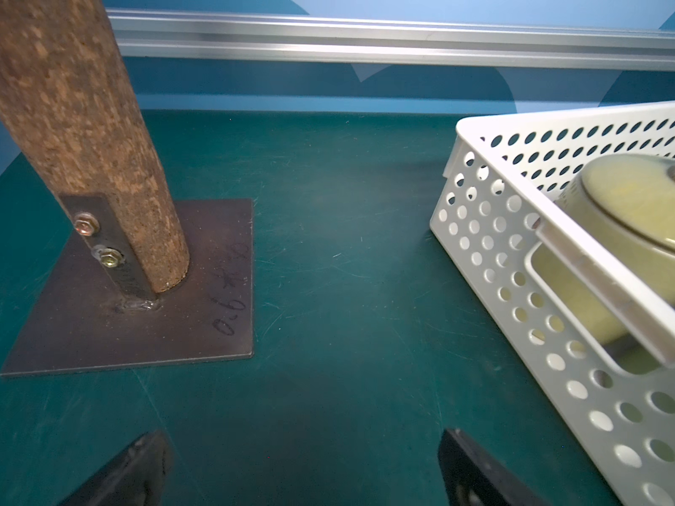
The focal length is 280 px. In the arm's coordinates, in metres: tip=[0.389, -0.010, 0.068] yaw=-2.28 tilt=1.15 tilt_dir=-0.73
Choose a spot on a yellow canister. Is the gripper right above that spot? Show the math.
Yellow canister: pixel (640, 201)
Going straight down, the gripper lands at: (300, 461)
Error right in the picture: about 0.152 m
Error up in the picture: about 0.083 m
Picture right, in the arm's axes = (cos(yaw), sin(yaw)) = (cos(-2.28), sin(-2.28)) = (-0.651, -0.759)
Picture up, in the arm's axes = (-sin(yaw), cos(yaw)) = (0.759, -0.651)
Move = error right * picture right + error up * picture up = 0.152 * (-0.651, -0.759) + 0.083 * (0.759, -0.651) = (-0.036, -0.169) m
Goal = tip + move = (0.389, -0.010) + (-0.036, -0.169) = (0.353, -0.179) m
Distance to move = sqrt((-0.036)^2 + (-0.169)^2) = 0.173 m
Lined up (within 0.02 m)? 0.173 >= 0.02, so no
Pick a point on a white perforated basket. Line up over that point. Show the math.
White perforated basket: pixel (618, 417)
Going straight down, the gripper lands at: (300, 461)
Error right in the picture: about 0.140 m
Error up in the picture: about 0.011 m
Picture right, in the arm's axes = (cos(yaw), sin(yaw)) = (cos(-2.28), sin(-2.28)) = (-0.651, -0.759)
Picture up, in the arm's axes = (-sin(yaw), cos(yaw)) = (0.759, -0.651)
Move = error right * picture right + error up * picture up = 0.140 * (-0.651, -0.759) + 0.011 * (0.759, -0.651) = (-0.083, -0.113) m
Goal = tip + move = (0.389, -0.010) + (-0.083, -0.113) = (0.306, -0.123) m
Distance to move = sqrt((-0.083)^2 + (-0.113)^2) = 0.140 m
Lined up to begin with (within 0.02 m)? 0.140 >= 0.02, so no
